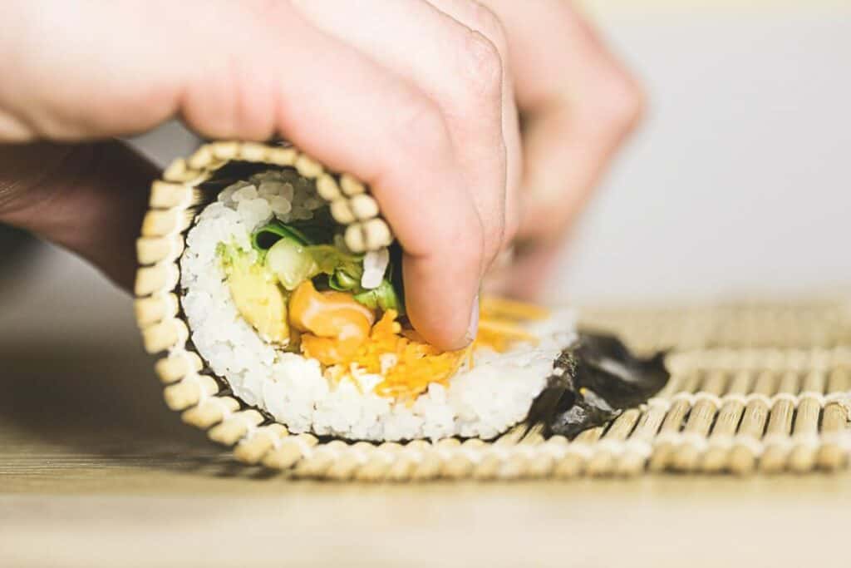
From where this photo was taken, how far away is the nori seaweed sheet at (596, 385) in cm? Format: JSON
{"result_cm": 30.5}

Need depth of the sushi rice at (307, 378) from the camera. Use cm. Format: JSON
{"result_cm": 28.3}

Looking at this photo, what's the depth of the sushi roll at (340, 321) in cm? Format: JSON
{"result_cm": 28.4}

